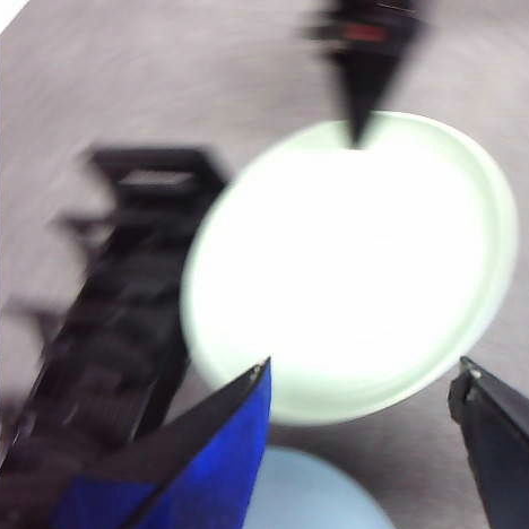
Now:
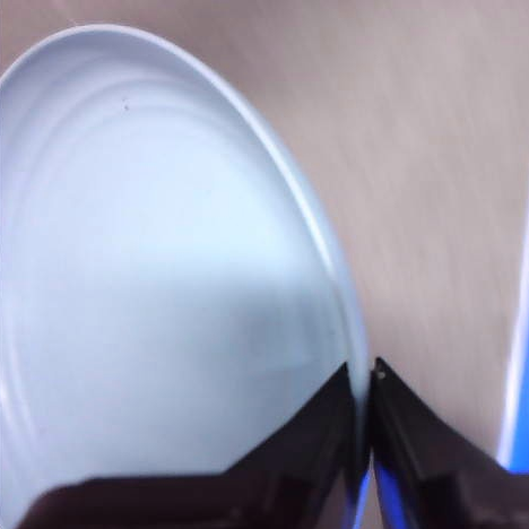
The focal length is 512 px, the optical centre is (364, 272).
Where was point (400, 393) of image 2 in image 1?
on the gripper
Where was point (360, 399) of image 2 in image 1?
on the gripper
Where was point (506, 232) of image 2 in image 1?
out of view
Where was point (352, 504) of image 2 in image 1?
on the gripper
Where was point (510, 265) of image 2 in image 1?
out of view
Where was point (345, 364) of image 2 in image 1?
on the gripper
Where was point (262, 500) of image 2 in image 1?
on the gripper
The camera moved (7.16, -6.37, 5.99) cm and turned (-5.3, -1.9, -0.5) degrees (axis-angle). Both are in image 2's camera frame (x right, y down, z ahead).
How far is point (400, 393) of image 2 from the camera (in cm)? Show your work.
In image 1: it moves with the camera, so can't triangulate
Depth by eye ≈ 10.8 cm
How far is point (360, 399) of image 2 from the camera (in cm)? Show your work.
In image 1: it moves with the camera, so can't triangulate
Depth by eye ≈ 11.6 cm
